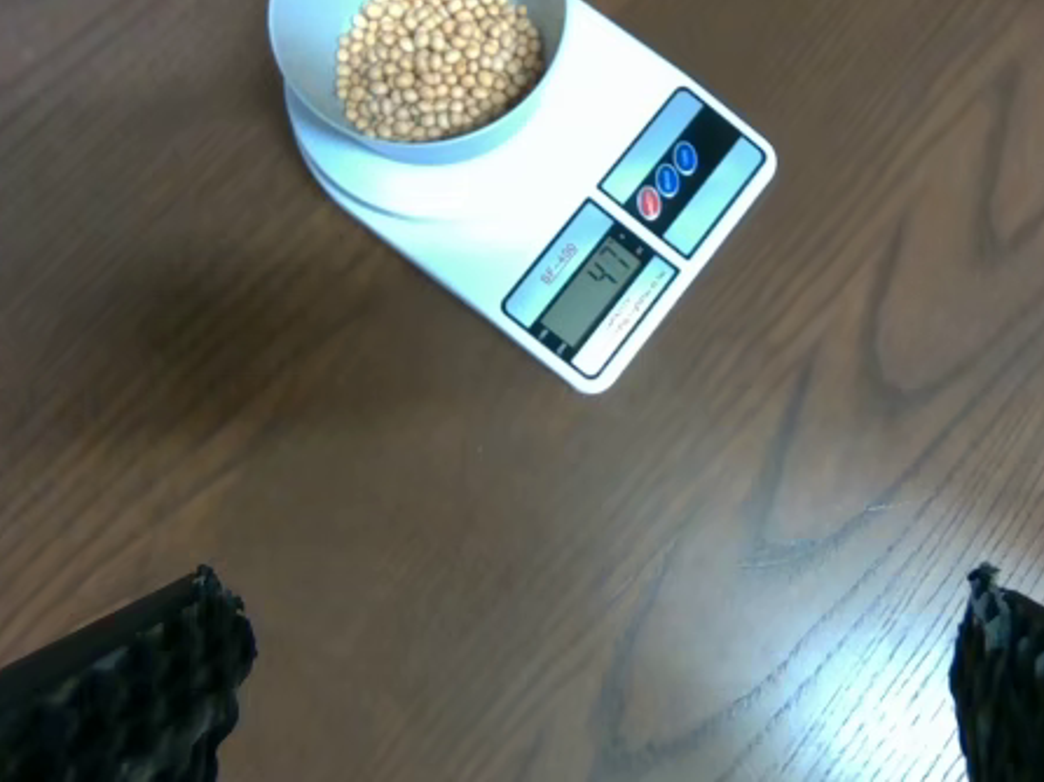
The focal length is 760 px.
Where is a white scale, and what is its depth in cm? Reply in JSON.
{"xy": [567, 228], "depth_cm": 35.4}
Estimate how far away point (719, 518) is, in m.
0.356
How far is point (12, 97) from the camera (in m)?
0.380
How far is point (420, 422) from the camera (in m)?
0.359
